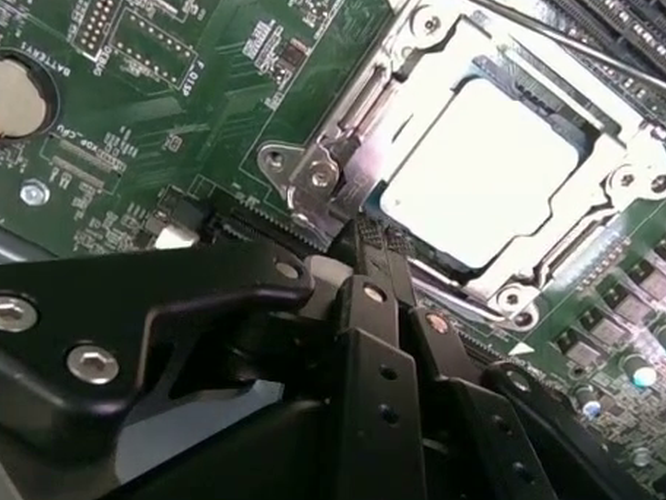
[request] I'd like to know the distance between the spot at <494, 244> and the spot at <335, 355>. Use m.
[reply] 0.086
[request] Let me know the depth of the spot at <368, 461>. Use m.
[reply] 0.070
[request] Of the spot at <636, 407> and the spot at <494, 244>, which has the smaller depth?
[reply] spot at <494, 244>
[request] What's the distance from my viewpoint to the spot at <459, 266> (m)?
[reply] 0.174
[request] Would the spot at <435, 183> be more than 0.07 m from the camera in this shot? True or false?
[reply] true
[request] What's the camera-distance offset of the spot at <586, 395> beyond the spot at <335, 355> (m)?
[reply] 0.099
